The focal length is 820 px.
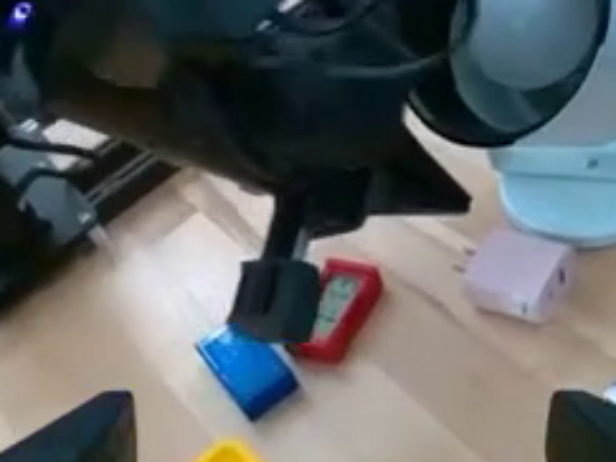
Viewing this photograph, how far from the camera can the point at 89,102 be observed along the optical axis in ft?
1.032

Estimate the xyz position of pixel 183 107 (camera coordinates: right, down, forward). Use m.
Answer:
(-0.046, -0.045, 0.306)

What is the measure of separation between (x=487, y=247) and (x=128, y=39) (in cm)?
24.8

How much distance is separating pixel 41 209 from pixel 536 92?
15.38 inches

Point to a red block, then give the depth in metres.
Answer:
(340, 310), 0.466 metres

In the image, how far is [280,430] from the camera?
1.432 feet

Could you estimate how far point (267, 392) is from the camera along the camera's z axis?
44.1 cm

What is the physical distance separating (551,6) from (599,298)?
0.150m

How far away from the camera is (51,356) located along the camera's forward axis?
0.543m

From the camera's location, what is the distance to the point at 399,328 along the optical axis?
459 millimetres

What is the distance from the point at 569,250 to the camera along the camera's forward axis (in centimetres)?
42.6

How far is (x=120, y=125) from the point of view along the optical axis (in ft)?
1.066

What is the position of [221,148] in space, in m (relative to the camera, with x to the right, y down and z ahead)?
(-0.034, -0.031, 0.319)

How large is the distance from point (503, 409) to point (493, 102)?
0.148m

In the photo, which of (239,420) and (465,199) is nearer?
(465,199)

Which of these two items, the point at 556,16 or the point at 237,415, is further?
the point at 237,415

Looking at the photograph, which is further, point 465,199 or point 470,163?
point 470,163

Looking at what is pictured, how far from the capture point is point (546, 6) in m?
0.373
